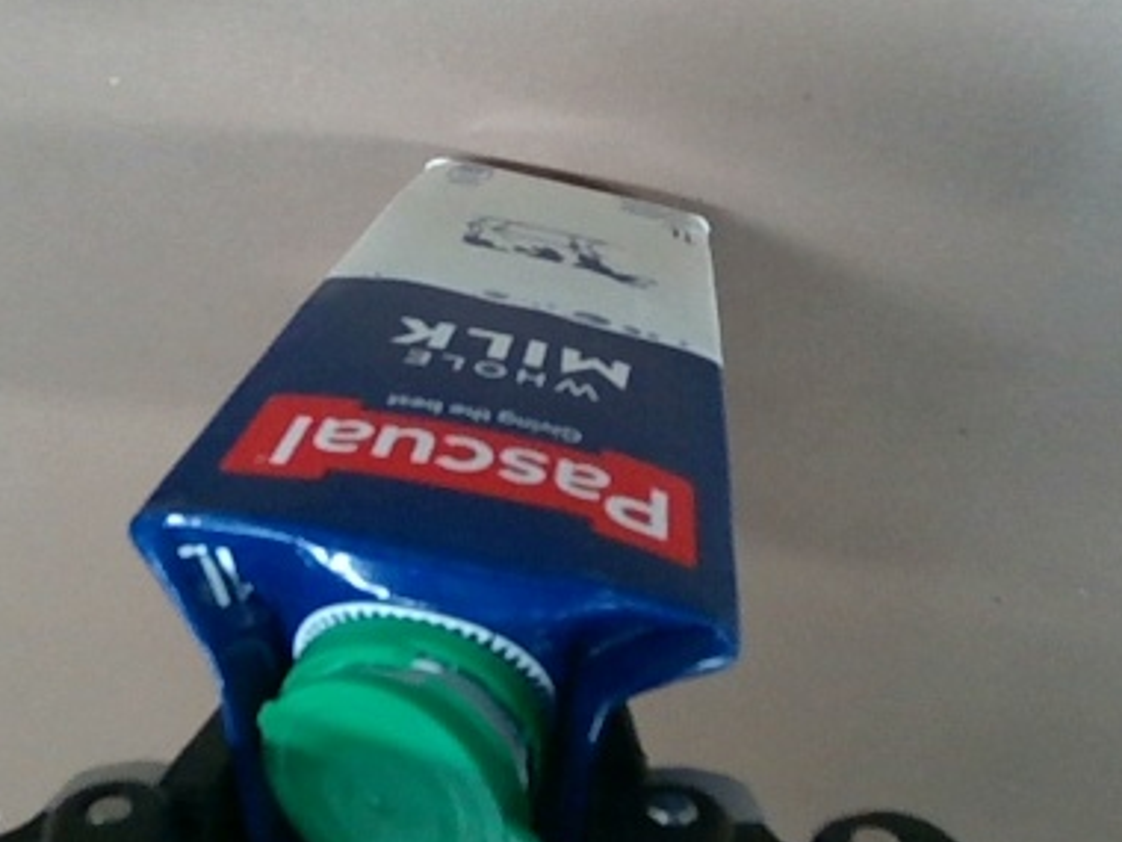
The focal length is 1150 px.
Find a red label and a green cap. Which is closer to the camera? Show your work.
Red label: at (305, 435), depth: about 14.2 cm
Green cap: at (405, 725), depth: about 11.4 cm
Compare the depths: 11.4 < 14.2
Closer: green cap
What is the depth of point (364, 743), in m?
0.117
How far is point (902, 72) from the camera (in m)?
0.310
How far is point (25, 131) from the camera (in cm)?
32.9
